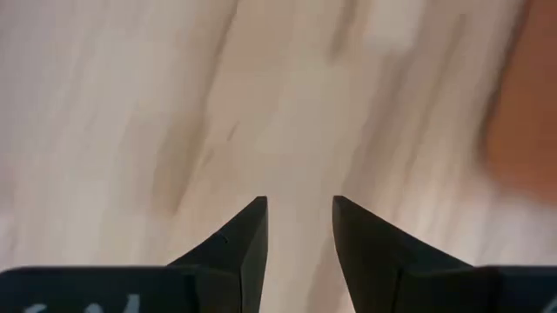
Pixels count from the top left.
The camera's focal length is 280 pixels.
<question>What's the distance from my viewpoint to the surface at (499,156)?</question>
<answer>Around 8.4 inches.</answer>
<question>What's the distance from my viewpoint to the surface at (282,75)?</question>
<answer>Around 7.8 inches.</answer>
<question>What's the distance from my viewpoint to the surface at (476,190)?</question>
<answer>Around 9.6 inches.</answer>
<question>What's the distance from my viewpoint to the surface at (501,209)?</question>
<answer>Around 9.9 inches.</answer>
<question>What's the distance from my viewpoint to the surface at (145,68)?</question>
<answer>Around 7.0 inches.</answer>
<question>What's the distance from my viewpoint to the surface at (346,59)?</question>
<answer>Around 8.2 inches.</answer>
